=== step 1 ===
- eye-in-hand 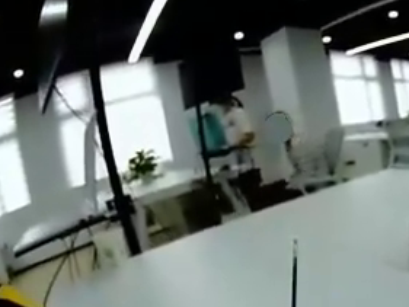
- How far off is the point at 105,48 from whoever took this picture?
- 4.00 metres
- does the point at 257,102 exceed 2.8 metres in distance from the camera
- yep
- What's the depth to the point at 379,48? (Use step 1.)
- 5.04 metres
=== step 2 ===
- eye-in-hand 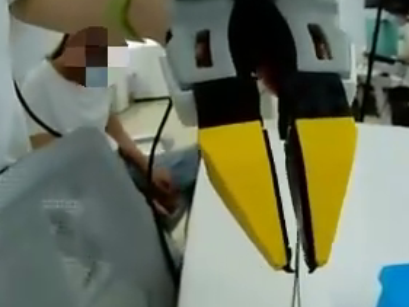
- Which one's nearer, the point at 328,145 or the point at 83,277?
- the point at 328,145
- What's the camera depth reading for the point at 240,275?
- 0.26 metres
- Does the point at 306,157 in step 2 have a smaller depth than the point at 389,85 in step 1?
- yep
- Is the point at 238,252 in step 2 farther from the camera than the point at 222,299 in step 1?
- nope
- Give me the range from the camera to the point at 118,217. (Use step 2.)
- 0.26 metres
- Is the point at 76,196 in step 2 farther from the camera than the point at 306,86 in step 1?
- nope
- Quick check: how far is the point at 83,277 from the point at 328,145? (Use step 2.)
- 0.19 metres
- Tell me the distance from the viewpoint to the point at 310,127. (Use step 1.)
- 3.99 metres
